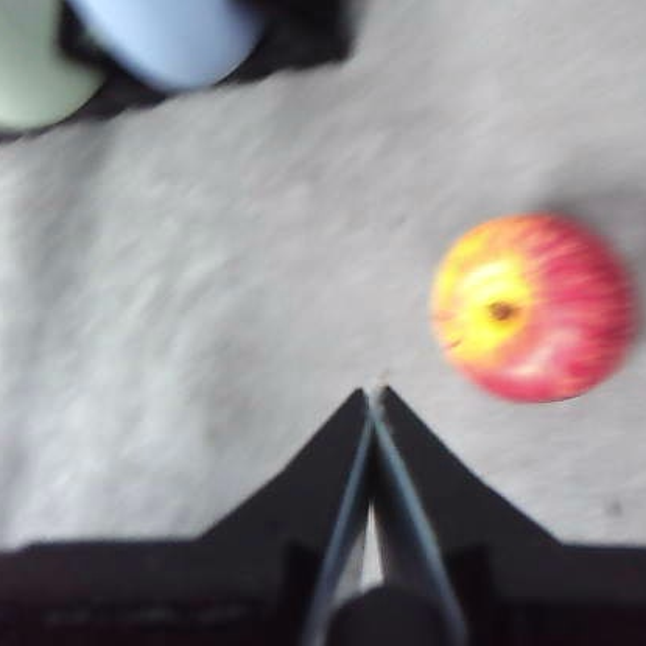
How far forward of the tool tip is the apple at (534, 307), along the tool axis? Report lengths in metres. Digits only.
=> 0.110
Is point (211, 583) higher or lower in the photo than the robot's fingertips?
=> lower
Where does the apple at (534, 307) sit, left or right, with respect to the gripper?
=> right
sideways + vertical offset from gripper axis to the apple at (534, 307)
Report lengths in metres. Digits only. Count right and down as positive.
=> 0.056, 0.029
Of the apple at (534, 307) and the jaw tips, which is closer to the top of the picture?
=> the apple at (534, 307)
